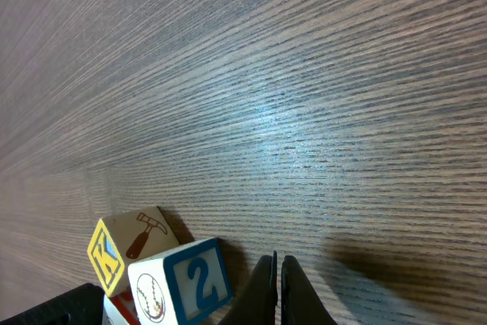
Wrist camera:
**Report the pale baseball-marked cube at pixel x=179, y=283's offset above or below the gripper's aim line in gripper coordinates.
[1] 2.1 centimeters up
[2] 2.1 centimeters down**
[2] 2.1 centimeters down

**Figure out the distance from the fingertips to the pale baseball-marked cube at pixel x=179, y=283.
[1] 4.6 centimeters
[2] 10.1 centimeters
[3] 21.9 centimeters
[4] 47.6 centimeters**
[1] 4.6 centimeters

